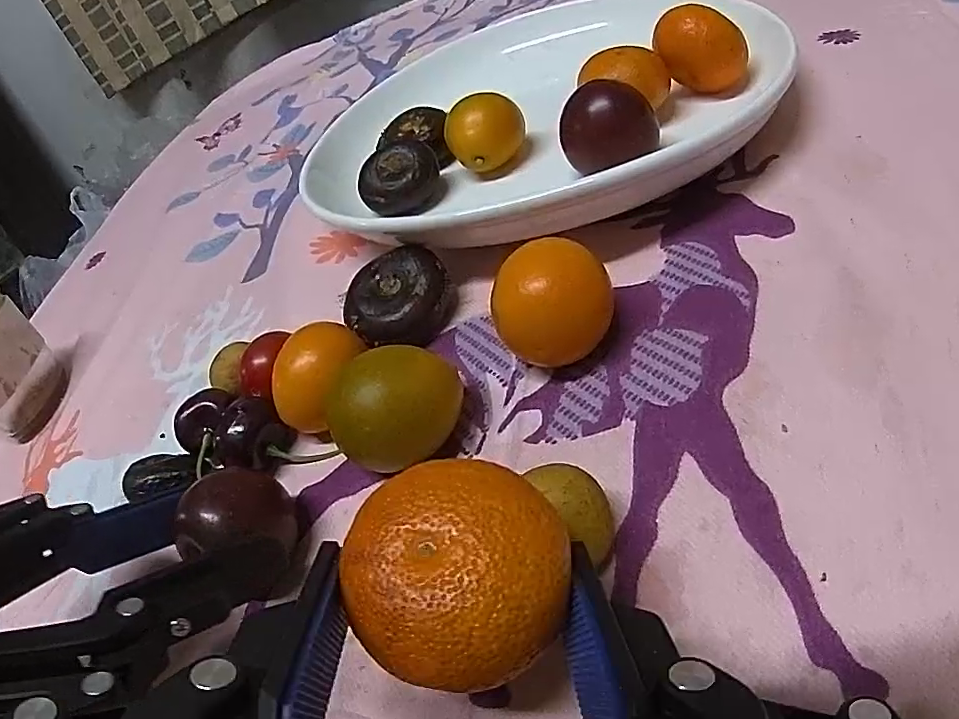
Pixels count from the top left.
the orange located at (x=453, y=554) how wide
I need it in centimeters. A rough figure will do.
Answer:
approx. 4 centimeters
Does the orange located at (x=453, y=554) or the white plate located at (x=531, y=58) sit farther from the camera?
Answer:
the white plate
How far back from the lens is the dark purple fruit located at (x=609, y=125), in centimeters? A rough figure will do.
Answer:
approx. 21 centimeters
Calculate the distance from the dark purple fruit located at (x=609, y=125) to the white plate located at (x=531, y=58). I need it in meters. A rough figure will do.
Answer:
approx. 0.18 meters
